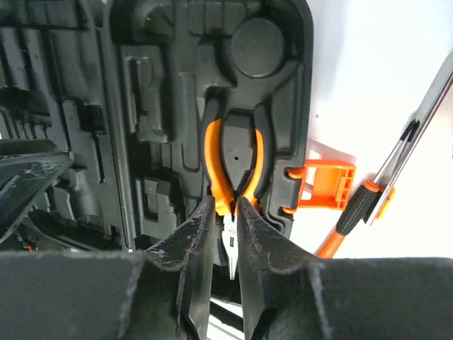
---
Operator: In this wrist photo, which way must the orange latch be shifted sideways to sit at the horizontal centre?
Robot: left
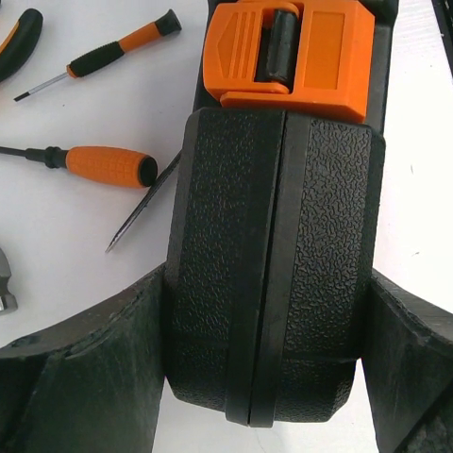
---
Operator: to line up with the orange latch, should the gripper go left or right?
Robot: right
